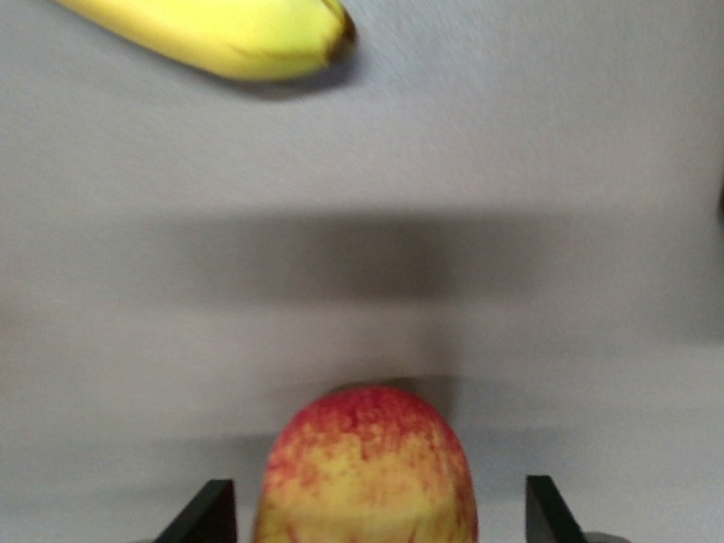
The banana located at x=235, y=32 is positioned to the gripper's left.
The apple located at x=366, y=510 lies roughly 0.048 metres from the fingertips.
